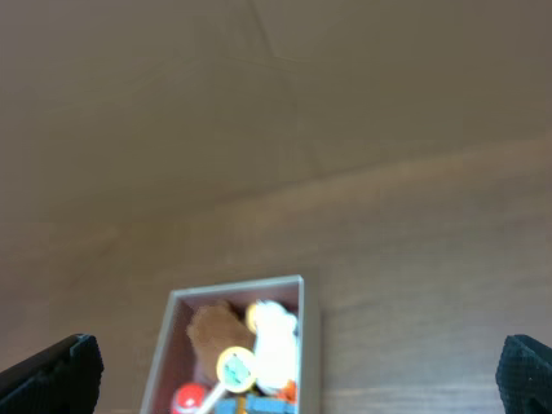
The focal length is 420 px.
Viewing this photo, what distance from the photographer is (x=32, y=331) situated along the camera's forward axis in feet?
2.562

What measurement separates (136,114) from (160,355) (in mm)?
363

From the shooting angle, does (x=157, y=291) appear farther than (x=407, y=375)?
Yes

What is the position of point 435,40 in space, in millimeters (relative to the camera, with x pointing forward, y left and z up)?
(546, -212, 221)

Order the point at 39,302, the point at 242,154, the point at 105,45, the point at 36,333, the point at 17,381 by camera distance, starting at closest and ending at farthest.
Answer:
1. the point at 17,381
2. the point at 105,45
3. the point at 242,154
4. the point at 36,333
5. the point at 39,302

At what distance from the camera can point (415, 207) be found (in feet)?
2.100

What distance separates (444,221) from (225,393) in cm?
38.2

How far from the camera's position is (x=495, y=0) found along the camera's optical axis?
50.3cm

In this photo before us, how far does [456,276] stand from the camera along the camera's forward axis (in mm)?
547

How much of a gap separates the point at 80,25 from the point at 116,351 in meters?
0.485

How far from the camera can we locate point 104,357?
2.236 feet

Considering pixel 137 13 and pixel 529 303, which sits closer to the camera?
pixel 529 303

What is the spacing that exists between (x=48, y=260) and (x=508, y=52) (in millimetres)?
922

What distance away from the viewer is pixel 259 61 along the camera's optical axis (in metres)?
0.585

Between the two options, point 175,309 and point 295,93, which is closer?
point 175,309

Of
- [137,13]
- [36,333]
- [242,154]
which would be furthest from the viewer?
[36,333]

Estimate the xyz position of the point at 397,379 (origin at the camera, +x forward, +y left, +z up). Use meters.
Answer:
(0.497, -0.147, -0.207)

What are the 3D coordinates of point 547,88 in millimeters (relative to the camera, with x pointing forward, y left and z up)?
(593, -398, 173)

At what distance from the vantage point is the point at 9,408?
0.070 meters

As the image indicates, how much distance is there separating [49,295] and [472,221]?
77.1 cm

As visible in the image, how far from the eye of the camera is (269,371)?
493mm

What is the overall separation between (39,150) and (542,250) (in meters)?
0.794

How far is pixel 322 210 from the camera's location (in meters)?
0.706
